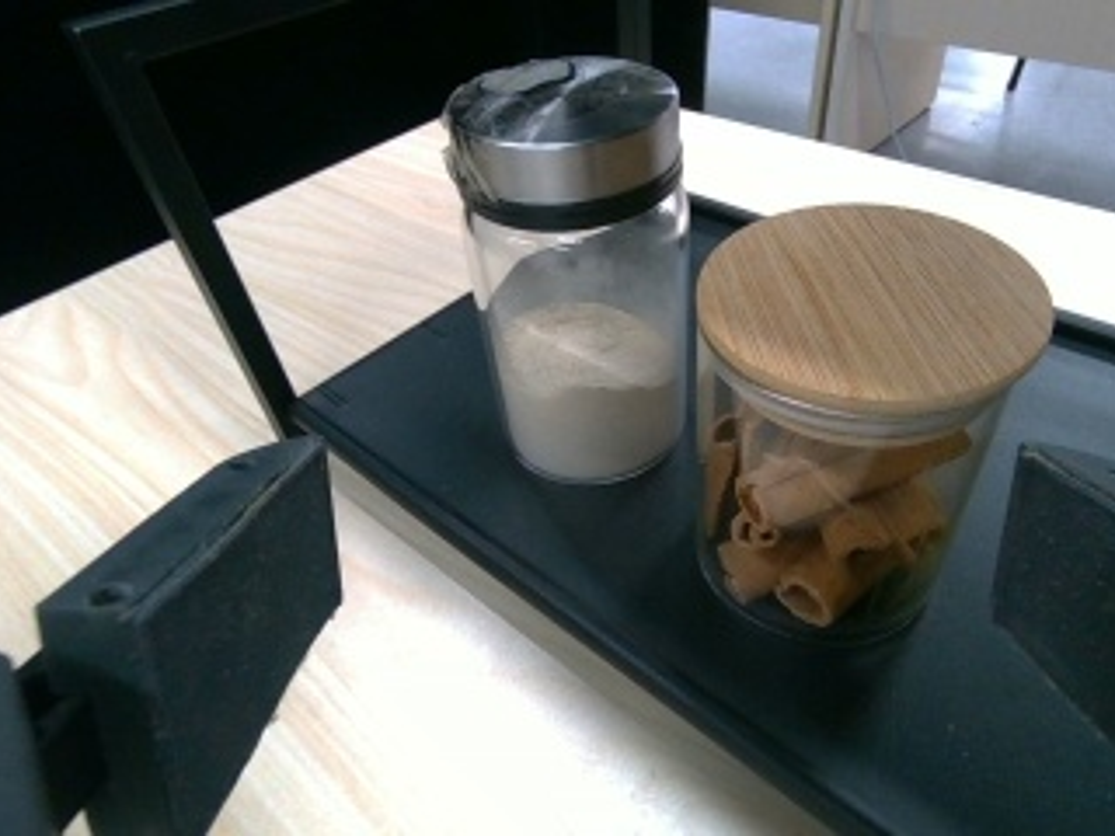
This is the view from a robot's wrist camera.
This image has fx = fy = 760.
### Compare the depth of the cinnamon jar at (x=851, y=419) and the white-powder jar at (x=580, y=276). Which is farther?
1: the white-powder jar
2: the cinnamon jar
1: the white-powder jar

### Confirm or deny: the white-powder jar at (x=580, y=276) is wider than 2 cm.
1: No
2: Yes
2: Yes

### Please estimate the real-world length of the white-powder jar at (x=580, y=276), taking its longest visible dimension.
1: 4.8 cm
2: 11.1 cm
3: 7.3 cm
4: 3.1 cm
2: 11.1 cm

